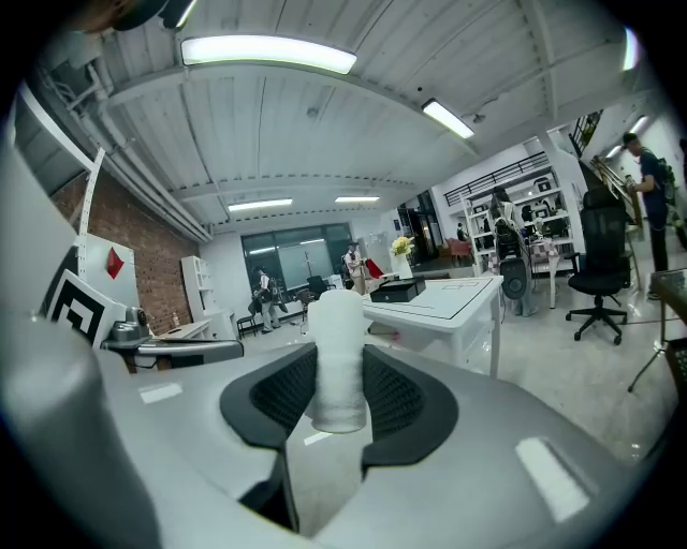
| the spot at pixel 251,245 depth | 4342 mm. |
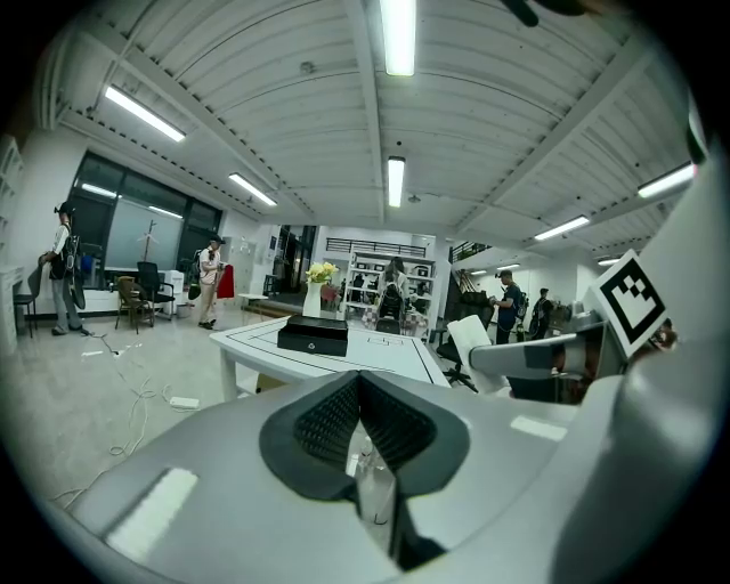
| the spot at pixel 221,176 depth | 2550 mm. |
